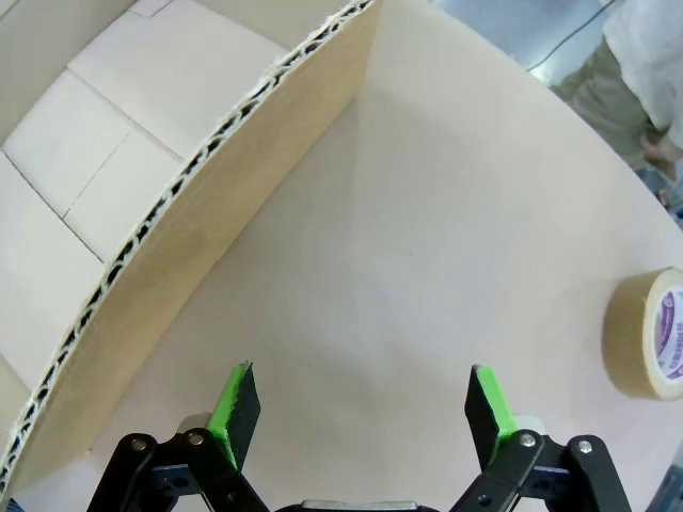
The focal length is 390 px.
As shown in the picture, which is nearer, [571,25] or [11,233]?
[11,233]

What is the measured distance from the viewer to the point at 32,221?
0.237 meters

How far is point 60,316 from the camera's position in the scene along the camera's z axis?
22.9 cm

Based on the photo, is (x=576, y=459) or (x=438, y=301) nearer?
(x=576, y=459)

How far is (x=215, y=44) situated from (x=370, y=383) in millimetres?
295

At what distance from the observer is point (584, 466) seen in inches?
2.95

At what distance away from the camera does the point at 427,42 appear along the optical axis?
0.300m

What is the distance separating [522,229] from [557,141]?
0.330 ft

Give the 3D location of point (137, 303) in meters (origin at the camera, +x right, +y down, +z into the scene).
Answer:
(-0.091, 0.017, 0.155)

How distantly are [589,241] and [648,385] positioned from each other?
133 millimetres

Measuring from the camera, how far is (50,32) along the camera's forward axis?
21.6 cm

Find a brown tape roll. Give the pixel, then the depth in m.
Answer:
(646, 334), 0.226 m

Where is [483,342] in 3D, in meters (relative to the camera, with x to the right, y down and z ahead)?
(0.102, 0.056, 0.261)

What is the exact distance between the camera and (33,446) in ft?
0.345

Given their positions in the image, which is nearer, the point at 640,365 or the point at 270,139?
the point at 270,139

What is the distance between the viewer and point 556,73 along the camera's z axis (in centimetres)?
143.0

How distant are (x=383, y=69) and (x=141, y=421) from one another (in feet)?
1.066

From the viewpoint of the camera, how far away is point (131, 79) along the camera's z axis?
265 millimetres
